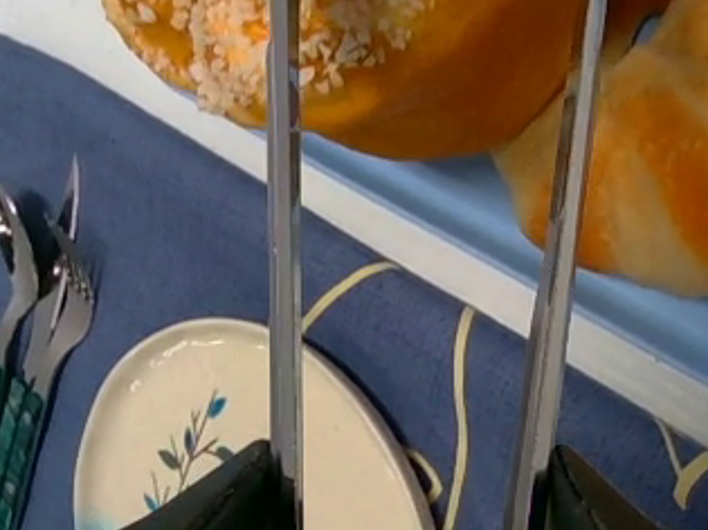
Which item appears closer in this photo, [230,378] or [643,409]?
[643,409]

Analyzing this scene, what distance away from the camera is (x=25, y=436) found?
1.504ft

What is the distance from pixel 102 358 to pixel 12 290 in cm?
7.6

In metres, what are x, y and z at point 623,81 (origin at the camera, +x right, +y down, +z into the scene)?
(0.066, -0.045, 0.215)

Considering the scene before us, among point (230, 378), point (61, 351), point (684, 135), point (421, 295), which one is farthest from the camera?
point (61, 351)

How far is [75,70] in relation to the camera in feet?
1.417

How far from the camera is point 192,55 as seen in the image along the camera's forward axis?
0.220m

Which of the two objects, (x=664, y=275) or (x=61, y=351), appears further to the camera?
(x=61, y=351)

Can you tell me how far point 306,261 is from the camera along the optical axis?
337 mm

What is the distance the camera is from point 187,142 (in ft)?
1.250

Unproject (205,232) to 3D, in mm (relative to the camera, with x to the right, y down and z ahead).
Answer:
(-60, -12, 375)

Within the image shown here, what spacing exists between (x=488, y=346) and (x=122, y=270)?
196mm

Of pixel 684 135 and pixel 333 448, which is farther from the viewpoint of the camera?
pixel 333 448

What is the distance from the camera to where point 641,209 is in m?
0.210

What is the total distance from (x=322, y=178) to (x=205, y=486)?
0.228m

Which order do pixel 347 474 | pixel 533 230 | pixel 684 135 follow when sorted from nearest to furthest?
pixel 684 135 < pixel 533 230 < pixel 347 474

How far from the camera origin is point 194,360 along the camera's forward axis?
1.240 ft

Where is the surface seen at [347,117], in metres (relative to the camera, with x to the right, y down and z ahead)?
(-0.001, -0.032, 0.201)

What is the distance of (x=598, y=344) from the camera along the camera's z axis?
0.266 metres

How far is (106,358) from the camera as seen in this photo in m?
0.425

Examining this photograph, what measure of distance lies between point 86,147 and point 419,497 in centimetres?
23.1

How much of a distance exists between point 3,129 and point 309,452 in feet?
0.811

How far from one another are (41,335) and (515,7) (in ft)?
1.096
